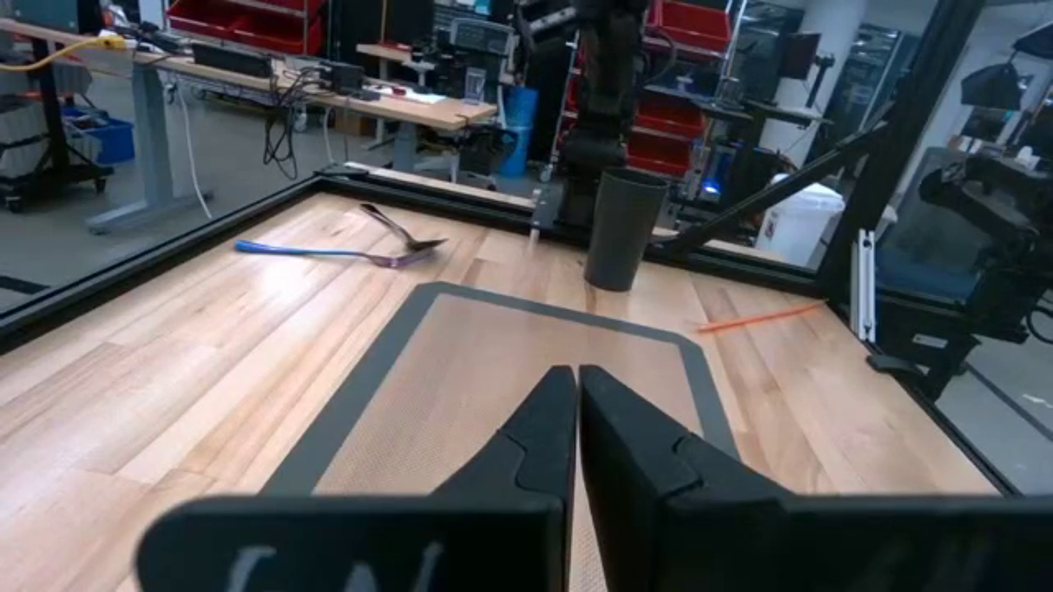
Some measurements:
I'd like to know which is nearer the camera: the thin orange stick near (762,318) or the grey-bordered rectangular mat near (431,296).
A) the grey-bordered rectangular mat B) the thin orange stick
A)
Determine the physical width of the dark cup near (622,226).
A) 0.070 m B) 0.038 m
A)
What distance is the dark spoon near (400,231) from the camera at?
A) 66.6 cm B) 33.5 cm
A)
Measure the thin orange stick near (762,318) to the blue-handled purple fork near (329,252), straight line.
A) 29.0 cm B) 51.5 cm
B)
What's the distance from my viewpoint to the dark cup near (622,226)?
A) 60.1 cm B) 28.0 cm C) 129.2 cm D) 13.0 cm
A)
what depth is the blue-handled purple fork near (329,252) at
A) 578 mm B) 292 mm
A)
